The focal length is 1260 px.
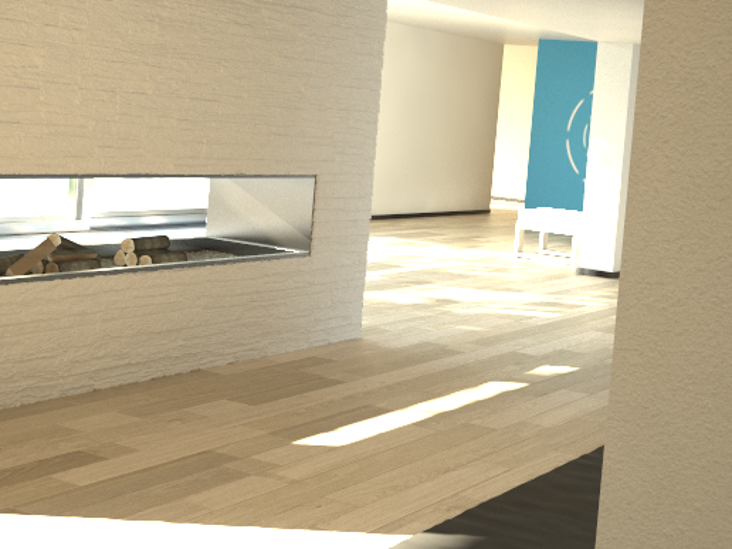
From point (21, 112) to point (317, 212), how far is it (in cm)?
192

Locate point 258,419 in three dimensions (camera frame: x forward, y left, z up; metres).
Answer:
(5.02, 0.41, -0.56)

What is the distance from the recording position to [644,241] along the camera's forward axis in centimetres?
213

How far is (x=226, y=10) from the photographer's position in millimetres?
5608

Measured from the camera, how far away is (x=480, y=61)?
15509 mm

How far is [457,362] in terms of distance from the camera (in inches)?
251

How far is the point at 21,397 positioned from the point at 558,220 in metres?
6.84

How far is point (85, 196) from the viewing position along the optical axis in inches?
423

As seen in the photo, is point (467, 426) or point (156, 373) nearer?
point (467, 426)

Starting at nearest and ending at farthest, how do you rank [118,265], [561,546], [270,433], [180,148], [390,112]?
[561,546]
[270,433]
[180,148]
[118,265]
[390,112]

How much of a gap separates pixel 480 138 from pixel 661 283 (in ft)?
45.3

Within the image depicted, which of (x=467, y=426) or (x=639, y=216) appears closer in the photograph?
(x=639, y=216)

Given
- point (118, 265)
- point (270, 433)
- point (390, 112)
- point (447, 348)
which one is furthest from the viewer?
point (390, 112)

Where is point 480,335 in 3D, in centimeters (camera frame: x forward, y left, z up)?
(720, -65, -35)

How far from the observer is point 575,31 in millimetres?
9416

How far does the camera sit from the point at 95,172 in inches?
202

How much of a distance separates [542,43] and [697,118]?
41.0 ft

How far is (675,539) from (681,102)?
74 cm

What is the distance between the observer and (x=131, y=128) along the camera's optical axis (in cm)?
525

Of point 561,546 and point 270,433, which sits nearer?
point 561,546

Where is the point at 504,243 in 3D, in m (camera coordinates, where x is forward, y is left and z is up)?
(12.55, -1.38, 0.31)

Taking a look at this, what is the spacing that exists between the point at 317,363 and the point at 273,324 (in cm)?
30

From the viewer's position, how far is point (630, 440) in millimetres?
2172
